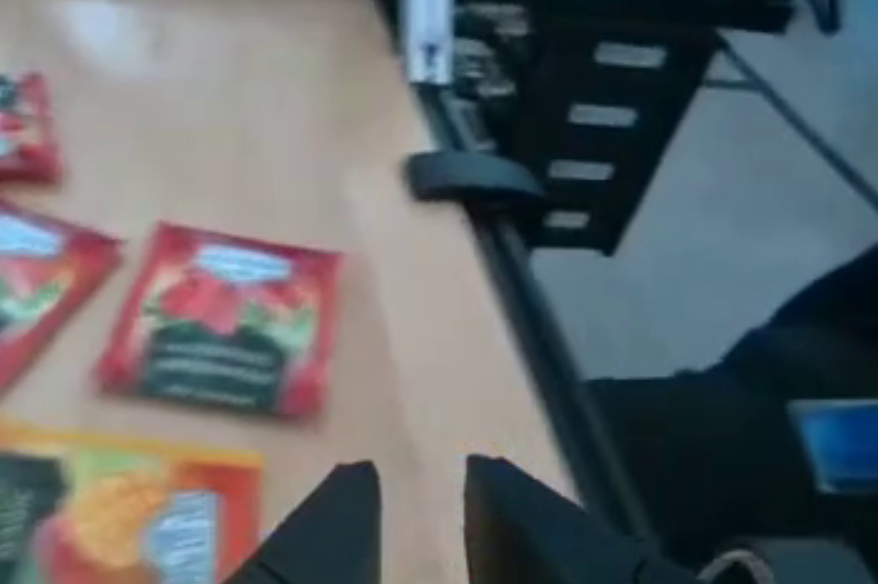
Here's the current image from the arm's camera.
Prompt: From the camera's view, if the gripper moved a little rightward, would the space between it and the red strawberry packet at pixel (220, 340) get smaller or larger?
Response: Larger.

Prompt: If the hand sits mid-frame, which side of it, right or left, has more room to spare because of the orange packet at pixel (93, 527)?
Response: Right.

